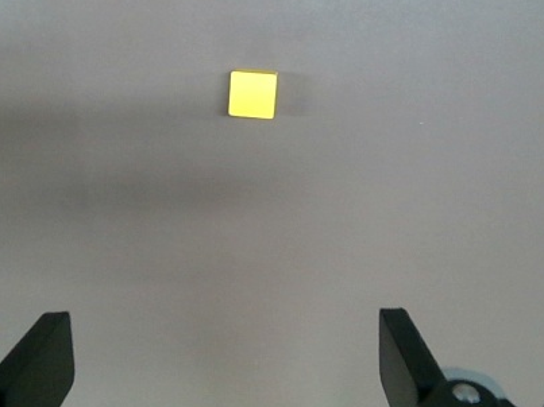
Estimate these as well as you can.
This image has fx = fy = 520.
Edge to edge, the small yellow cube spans 50 millimetres.
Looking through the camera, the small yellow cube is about 570 millimetres away.
